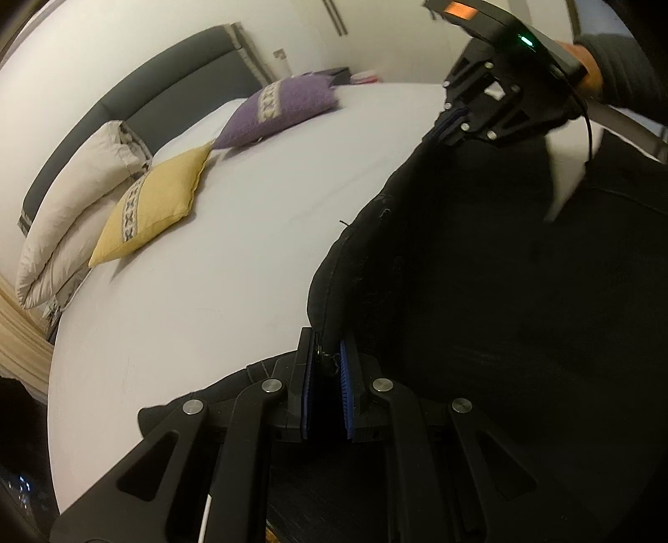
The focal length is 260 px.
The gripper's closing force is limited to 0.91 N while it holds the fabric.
Question: I'd like to know which is nearer the camera: the white bed located at [234, 259] or the grey headboard located at [166, 96].
Answer: The white bed

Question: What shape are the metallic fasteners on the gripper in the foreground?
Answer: They are round.

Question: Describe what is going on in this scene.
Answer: A gripper in the foreground is holding the edge of a dark piece of fabric beside a bed with a white surface. Another black device, with a person's hand at it, is at the far end of the fabric. Cushions and folded bedding lie near the headboard.

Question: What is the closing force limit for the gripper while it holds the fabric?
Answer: The closing force limit is 0.91 N.

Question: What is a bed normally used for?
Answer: A bed is normally used for sleeping or resting.

